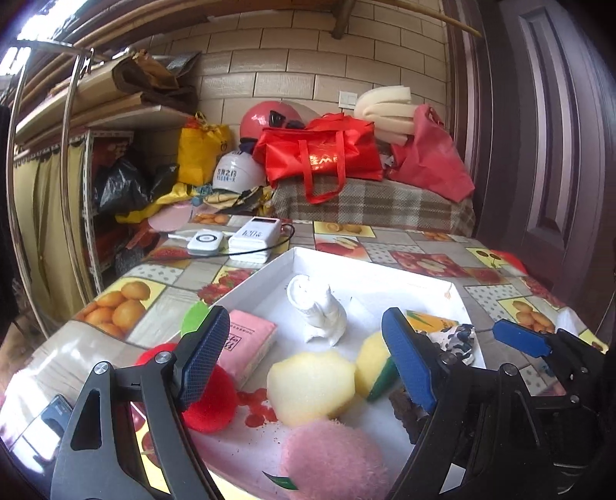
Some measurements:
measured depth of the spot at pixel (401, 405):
135 mm
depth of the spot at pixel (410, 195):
712 mm
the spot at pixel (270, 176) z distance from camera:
717 mm
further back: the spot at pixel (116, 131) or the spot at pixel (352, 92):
the spot at pixel (352, 92)
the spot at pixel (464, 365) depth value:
63 mm
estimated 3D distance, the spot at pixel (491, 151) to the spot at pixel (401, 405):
931 mm
